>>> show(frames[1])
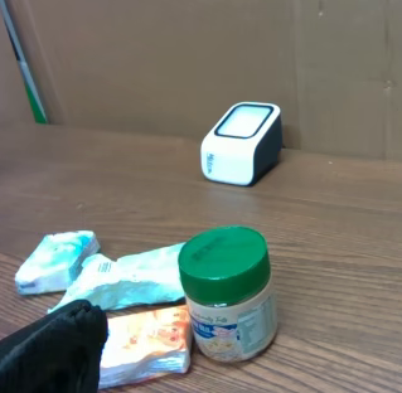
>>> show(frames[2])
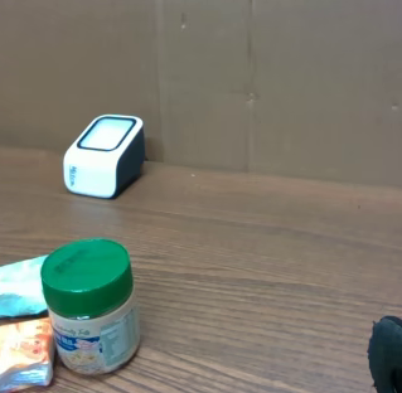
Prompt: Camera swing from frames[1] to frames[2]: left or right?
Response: right

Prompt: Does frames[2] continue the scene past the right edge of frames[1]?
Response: yes

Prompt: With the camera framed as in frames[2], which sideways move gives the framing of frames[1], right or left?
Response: left

